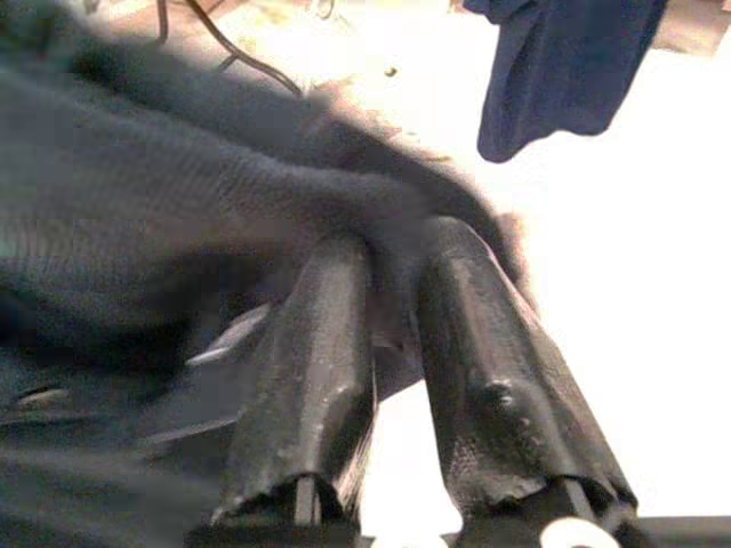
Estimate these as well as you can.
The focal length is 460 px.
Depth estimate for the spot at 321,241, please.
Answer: ~8.6 centimeters
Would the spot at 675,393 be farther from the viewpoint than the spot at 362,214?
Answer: yes
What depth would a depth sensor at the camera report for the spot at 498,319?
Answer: ~6.1 centimeters
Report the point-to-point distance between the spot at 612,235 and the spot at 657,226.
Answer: ~8.7 centimeters
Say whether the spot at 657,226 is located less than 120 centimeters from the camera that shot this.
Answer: yes
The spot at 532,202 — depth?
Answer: ~97.3 centimeters
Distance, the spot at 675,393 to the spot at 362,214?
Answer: ~81.8 centimeters
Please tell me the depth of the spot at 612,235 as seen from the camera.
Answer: ~90.3 centimeters
